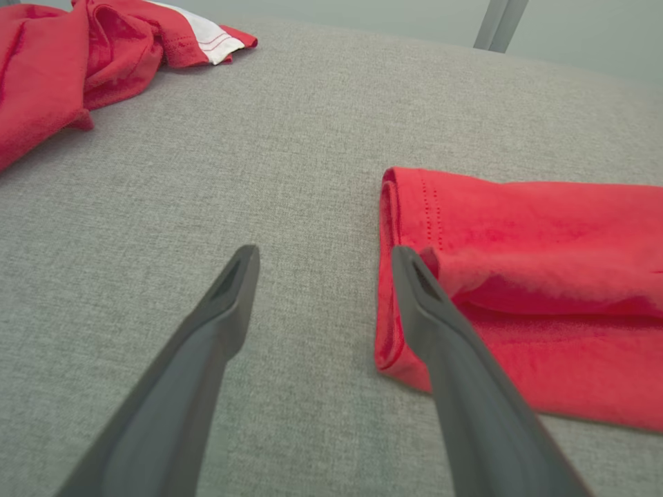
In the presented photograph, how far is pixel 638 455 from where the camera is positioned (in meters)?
0.123

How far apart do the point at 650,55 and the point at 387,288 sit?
867 mm

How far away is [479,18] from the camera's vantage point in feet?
2.032

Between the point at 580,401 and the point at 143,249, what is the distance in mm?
182

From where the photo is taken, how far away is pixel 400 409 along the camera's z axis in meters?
0.123

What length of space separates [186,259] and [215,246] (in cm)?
1.3

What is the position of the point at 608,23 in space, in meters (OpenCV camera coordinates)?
(0.512, -0.414, 0.605)

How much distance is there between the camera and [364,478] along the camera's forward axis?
112mm

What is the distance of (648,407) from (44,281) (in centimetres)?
23.8

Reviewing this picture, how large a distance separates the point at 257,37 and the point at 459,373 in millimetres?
319

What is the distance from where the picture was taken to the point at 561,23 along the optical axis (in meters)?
0.613

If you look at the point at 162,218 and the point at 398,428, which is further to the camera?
the point at 162,218

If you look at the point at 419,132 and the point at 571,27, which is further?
the point at 571,27

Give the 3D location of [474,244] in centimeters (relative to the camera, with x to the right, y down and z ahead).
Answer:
(5.9, -0.2, 14.4)

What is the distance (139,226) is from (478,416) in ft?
0.490

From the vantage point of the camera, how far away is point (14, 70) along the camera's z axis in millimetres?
161

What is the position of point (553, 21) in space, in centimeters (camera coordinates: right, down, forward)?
(41.1, -42.0, 61.2)

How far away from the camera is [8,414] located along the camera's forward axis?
107 millimetres

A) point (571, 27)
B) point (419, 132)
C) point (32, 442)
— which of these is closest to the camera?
point (32, 442)

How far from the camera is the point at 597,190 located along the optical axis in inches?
6.49

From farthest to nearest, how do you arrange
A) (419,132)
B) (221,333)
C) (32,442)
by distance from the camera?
(419,132)
(32,442)
(221,333)

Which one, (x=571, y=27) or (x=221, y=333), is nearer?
(x=221, y=333)

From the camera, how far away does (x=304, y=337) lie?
0.435 feet
